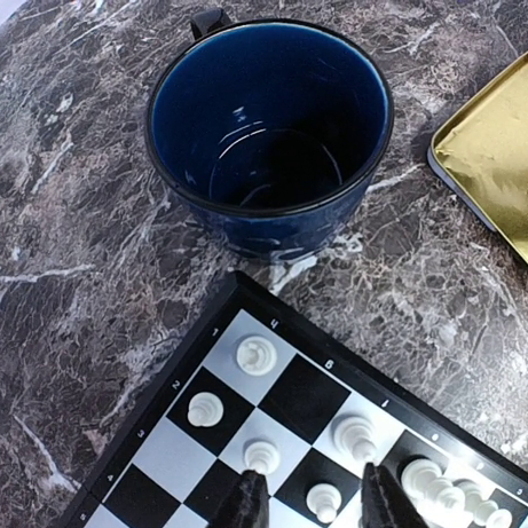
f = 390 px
Q1. Determine the lateral and vertical displacement of the end effector required to align it with the white pawn near x=324, y=497 in the gripper frame.
A: right: 0.2 inches, then down: 2.8 inches
B: right: 0.2 inches, then up: 2.8 inches
A1. A

Q2. Specify the displacement of the fingertips to the dark blue mug, resolved along the gripper's left-right, up-down and forward-back axes.
A: right: 1.0 inches, then up: 3.1 inches, then forward: 6.2 inches
B: right: 1.0 inches, then down: 3.1 inches, then forward: 6.2 inches
C: left: 1.0 inches, then up: 3.1 inches, then forward: 6.2 inches
D: left: 1.0 inches, then down: 3.1 inches, then forward: 6.2 inches
A2. C

Q3. Is the gap between the fingertips and the board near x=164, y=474 smaller than 7 inches?
A: No
B: Yes
A3. B

Q4. How much further along its pointing direction must the tool tip go to reach the level of the white pawn near x=324, y=497?
A: 2.7 inches
B: 1.7 inches
C: 6.7 inches
D: 4.2 inches
A4. B

